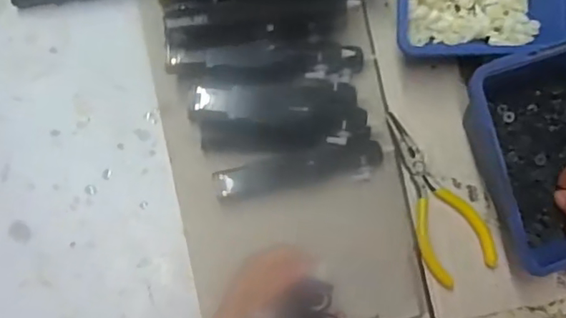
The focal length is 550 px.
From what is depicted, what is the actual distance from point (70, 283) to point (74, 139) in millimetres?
104

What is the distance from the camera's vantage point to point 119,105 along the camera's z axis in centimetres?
40.8

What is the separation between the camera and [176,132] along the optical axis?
1.318 ft

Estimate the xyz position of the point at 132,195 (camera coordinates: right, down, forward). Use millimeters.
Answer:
(-111, 27, 395)

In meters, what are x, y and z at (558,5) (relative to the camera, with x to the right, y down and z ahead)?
(0.188, -0.104, 0.391)

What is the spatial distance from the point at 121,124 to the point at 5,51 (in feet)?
0.330

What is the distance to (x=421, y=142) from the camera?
0.406 meters

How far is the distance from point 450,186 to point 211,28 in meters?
0.204

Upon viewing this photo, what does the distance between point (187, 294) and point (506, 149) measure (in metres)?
0.245

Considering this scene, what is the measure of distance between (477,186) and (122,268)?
265mm

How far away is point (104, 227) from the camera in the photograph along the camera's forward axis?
15.31 inches

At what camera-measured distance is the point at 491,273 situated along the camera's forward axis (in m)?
0.397

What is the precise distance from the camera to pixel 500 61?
35.3 centimetres

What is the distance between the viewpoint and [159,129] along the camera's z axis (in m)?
0.404

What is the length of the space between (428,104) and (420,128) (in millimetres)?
20

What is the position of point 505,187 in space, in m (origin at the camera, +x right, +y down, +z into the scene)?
(0.144, 0.019, 0.359)

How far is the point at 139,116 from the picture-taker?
0.406 m

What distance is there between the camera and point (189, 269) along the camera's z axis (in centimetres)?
38.7
